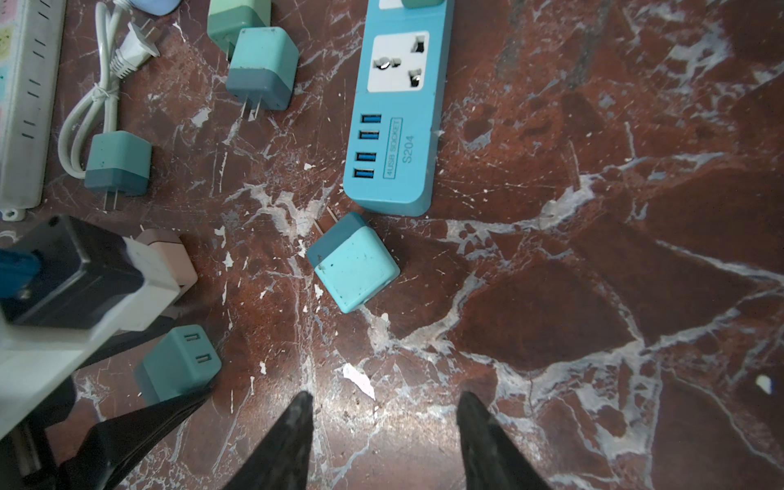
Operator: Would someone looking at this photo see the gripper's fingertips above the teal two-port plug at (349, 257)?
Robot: no
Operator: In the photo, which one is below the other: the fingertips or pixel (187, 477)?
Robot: pixel (187, 477)
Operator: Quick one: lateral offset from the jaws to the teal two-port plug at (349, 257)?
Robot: 17 mm left
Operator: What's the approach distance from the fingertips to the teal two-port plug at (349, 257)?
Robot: 82 mm
